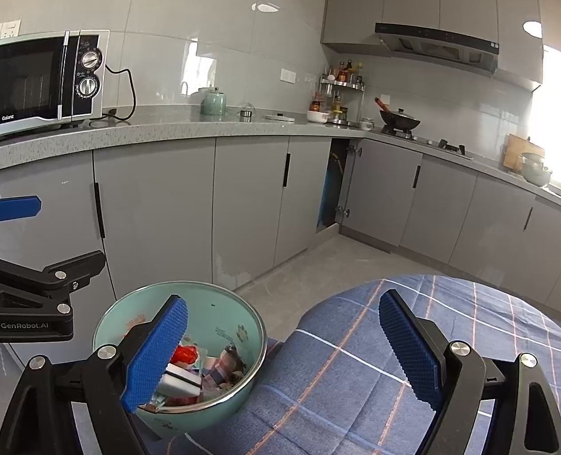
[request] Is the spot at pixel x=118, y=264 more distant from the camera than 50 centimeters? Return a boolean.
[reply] True
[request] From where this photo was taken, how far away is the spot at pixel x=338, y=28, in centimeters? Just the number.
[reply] 173.2
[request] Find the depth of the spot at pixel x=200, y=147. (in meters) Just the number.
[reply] 0.761
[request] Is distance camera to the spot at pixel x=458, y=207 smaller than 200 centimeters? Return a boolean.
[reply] True
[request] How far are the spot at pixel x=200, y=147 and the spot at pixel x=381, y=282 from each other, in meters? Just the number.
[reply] 0.620
